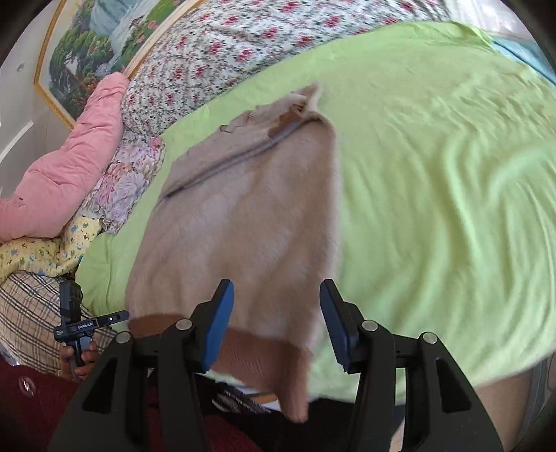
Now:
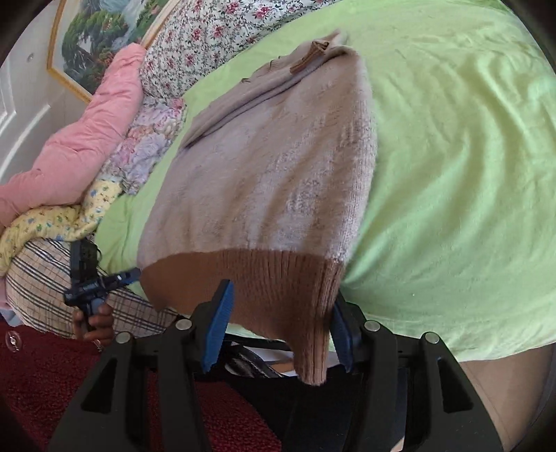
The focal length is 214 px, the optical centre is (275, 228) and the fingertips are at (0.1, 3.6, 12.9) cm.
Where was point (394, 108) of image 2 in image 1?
[360, 210]
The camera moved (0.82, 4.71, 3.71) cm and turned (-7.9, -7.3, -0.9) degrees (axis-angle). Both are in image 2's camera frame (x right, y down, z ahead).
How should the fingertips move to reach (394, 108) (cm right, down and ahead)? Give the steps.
Same point in image 1: (360, 210)
Lens distortion: too large to triangulate
Estimated depth ≈ 11.2 cm
Right of the camera ≈ 8.1 cm
Down from the camera ≈ -8.1 cm
From the fingertips = (right, down, depth) − fingertips = (8.1, -8.1, 11.2) − (0.1, 3.6, 12.9) = (8.0, -11.7, -1.7) cm
If I closed now, would that point be between the fingertips? no
